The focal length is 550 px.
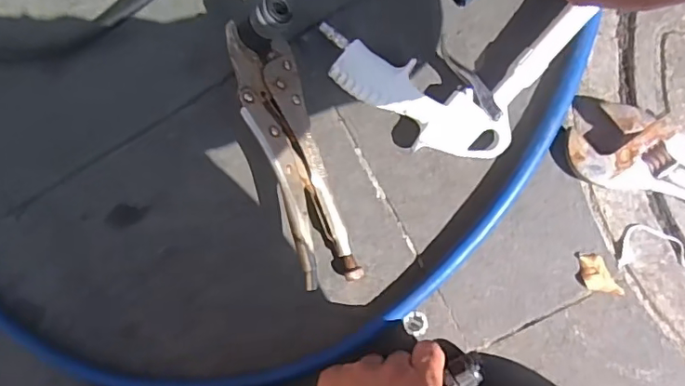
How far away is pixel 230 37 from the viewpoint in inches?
17.15

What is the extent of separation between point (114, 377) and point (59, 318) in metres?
0.073

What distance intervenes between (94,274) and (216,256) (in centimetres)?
11.7

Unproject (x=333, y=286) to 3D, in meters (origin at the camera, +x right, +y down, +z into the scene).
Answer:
(-0.008, 0.081, 0.464)

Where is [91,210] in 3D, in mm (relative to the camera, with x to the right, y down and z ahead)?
(-230, 16, 489)

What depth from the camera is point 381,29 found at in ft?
1.537

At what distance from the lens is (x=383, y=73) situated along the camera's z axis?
0.446 meters

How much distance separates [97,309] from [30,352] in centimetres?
7.6

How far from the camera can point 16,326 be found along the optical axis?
480mm

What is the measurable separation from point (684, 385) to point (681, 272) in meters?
0.089

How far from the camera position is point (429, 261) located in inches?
17.96

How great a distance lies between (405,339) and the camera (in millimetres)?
448

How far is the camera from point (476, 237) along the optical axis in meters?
0.446

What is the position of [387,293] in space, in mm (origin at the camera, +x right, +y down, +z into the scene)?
(37, 85, 459)

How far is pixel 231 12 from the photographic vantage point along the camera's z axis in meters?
0.480

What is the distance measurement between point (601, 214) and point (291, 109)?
0.267 m

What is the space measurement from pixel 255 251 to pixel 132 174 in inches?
5.20

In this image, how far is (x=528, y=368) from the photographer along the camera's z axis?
44.9 cm
